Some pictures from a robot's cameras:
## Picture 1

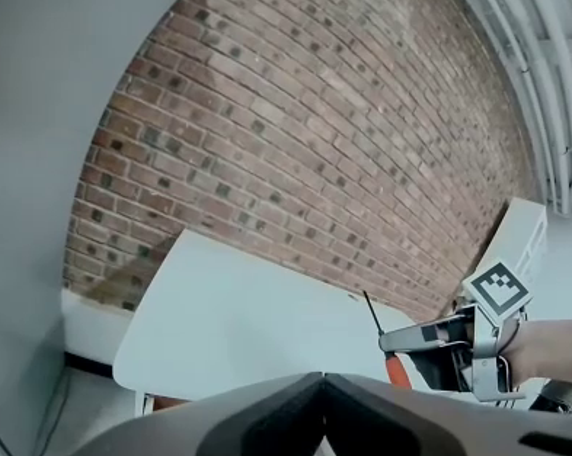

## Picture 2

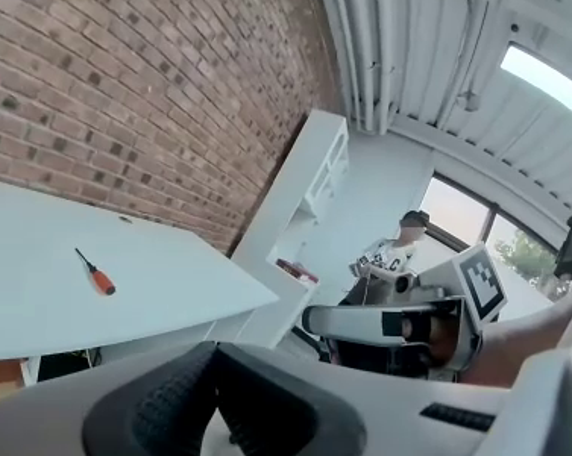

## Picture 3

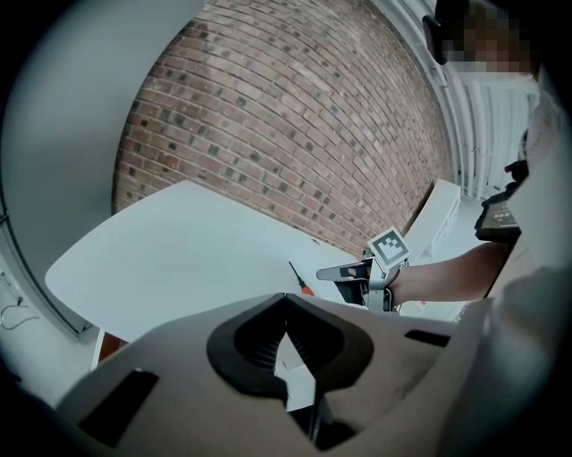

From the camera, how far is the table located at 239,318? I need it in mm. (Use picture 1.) About 411mm from the camera.
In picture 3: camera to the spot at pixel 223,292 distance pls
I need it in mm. Maybe 217mm.
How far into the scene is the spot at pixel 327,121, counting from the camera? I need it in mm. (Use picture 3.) It's 551mm away.
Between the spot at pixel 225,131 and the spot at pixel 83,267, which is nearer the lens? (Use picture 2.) It's the spot at pixel 83,267.
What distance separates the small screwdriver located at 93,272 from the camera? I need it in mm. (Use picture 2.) Roughly 324mm.
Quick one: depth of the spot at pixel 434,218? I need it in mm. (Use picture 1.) About 1069mm from the camera.
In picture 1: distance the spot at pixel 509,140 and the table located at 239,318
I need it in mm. It comes to 2094mm.
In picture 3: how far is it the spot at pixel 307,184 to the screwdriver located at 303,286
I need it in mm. Somewhere around 536mm.
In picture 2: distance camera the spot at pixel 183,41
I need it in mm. It's about 675mm away.
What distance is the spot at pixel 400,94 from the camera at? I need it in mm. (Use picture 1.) Looks like 828mm.
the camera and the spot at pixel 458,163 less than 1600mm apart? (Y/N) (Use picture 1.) Y
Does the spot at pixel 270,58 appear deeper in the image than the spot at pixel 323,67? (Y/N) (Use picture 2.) N
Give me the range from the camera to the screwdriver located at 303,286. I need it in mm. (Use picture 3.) Its depth is about 326mm.
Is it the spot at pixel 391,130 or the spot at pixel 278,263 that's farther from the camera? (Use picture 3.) The farther one is the spot at pixel 391,130.
